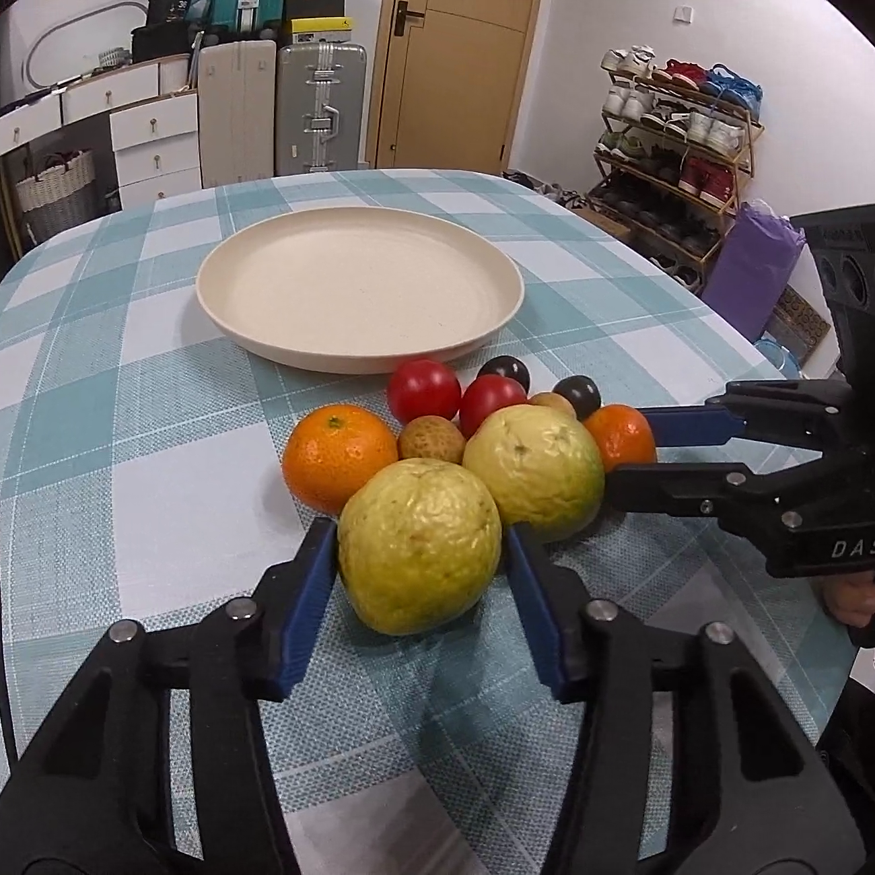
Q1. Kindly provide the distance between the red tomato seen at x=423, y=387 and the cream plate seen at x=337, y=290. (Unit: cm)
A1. ~14.4 centimetres

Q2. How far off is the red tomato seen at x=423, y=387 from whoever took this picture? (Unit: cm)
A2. It's roughly 17.9 centimetres from the lens.

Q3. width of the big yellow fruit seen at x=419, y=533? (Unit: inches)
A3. About 1.8 inches across.

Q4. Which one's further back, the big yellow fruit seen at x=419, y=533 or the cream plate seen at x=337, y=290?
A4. The cream plate is the more distant one.

